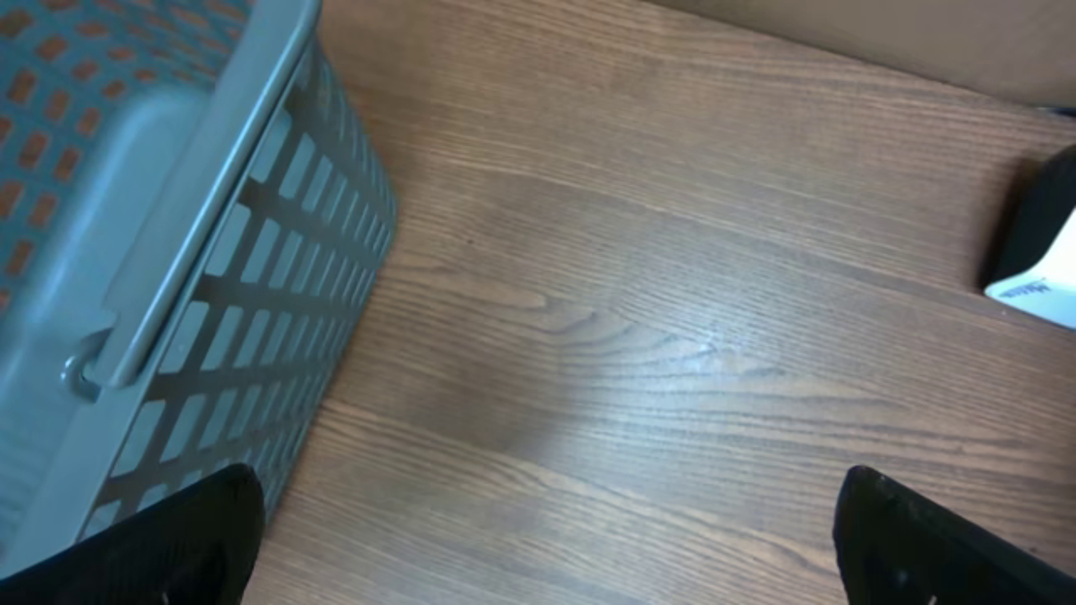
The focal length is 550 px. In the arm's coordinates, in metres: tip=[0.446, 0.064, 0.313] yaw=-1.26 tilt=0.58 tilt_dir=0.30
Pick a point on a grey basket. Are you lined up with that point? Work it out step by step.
Grey basket: at (195, 254)
Where the gripper would land: (537, 399)
Error right in the picture ≈ -0.096 m
Error up in the picture ≈ 0.053 m
Picture right, in the arm's axes = (cos(yaw), sin(yaw)) = (cos(-1.26), sin(-1.26)) = (0.306, -0.952)
Picture up, in the arm's axes = (-sin(yaw), cos(yaw)) = (0.952, 0.306)
Move = error right × picture right + error up × picture up = -0.096 × (0.306, -0.952) + 0.053 × (0.952, 0.306) = (0.021, 0.108) m
Goal = tip + move = (0.446, 0.064) + (0.021, 0.108) = (0.467, 0.172) m
Distance to move = √(0.021² + 0.108²) = 0.110 m
Lined up (within 0.02 m)? 0.110 ≥ 0.02, so no
